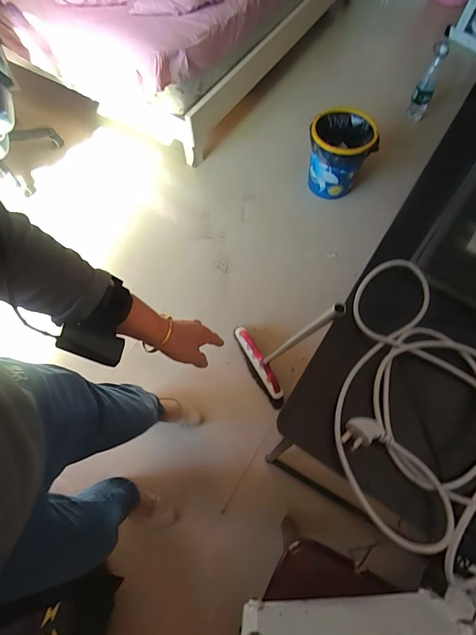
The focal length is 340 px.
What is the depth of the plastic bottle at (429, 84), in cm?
148.3
